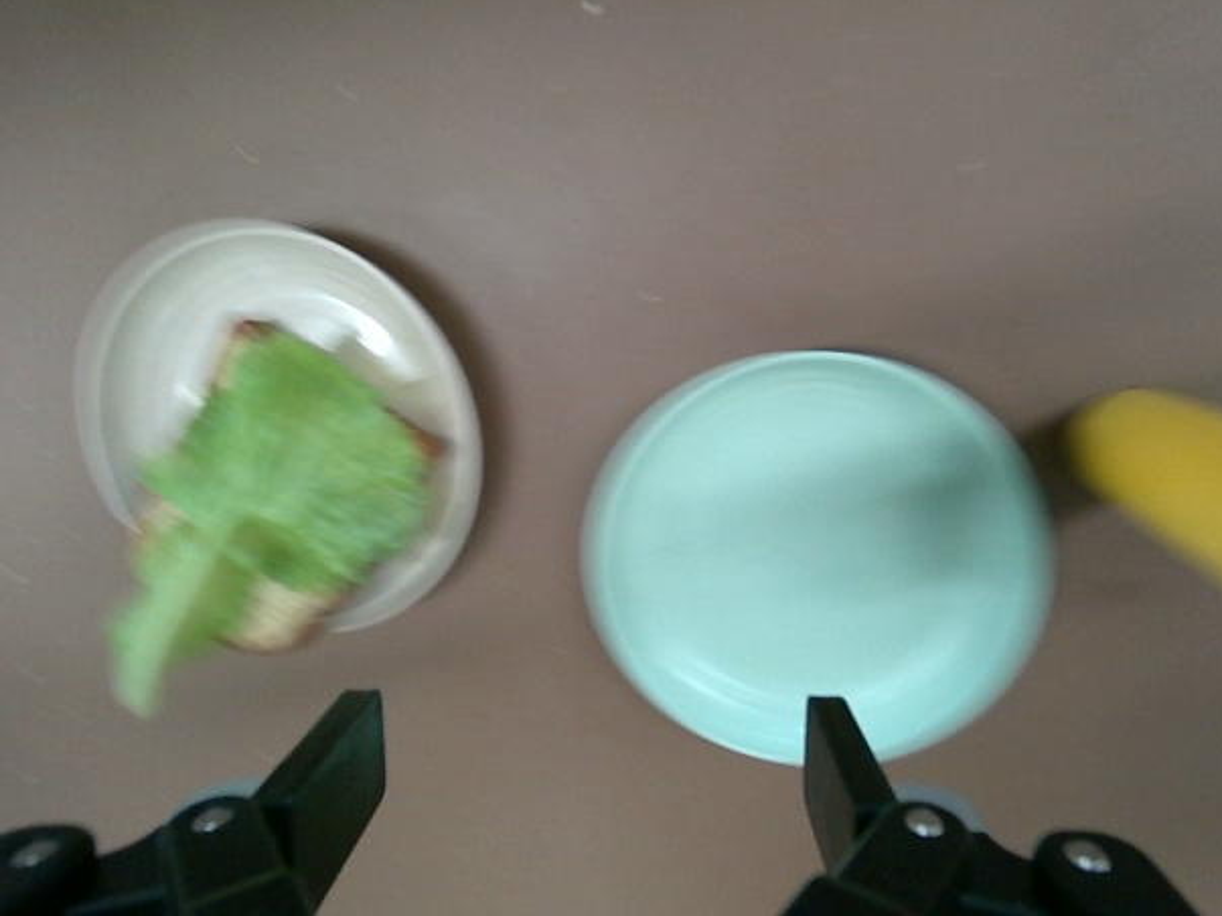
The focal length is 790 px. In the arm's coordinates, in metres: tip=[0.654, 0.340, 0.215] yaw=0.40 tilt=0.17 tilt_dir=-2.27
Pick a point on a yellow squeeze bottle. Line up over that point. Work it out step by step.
Yellow squeeze bottle: pixel (1198, 495)
Going straight down, the gripper lands at: (694, 474)
Gap right in the image: about 0.166 m
Gap up in the image: about 0.022 m (as if seen from straight overhead; perspective puts the point's pixel below the landing spot)
Image right, in the arm's axes = (cos(yaw), sin(yaw)) = (cos(0.40), sin(0.40)) = (0.921, 0.389)
Image up, in the arm's axes = (-sin(yaw), cos(yaw)) = (-0.389, 0.921)
Move = gap right * image right + gap up * image up = 0.166 * (0.921, 0.389) + 0.022 * (-0.389, 0.921) = (0.144, 0.085) m
New position = tip + move = (0.654, 0.340) + (0.144, 0.085) = (0.798, 0.425) m
Distance to move = sqrt(0.144^2 + 0.085^2) = 0.167 m
Lined up before the move (within 0.02 m)? 0.167 >= 0.02, so no
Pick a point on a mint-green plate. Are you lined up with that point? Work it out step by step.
Mint-green plate: pixel (819, 552)
Going straight down, the gripper lands at: (694, 474)
Gap right in the image: about 0.058 m
Gap up in the image: about -0.038 m
Image right, in the arm's axes = (cos(yaw), sin(yaw)) = (cos(0.40), sin(0.40)) = (0.921, 0.389)
Image up, in the arm's axes = (-sin(yaw), cos(yaw)) = (-0.389, 0.921)
Move = gap right * image right + gap up * image up = 0.058 * (0.921, 0.389) + (-0.038) * (-0.389, 0.921) = (0.068, -0.012) m
New position = tip + move = (0.654, 0.340) + (0.068, -0.012) = (0.722, 0.328) m
Distance to move = sqrt(0.068^2 + (-0.012)^2) = 0.069 m
Lined up (within 0.02 m)? 0.069 >= 0.02, so no
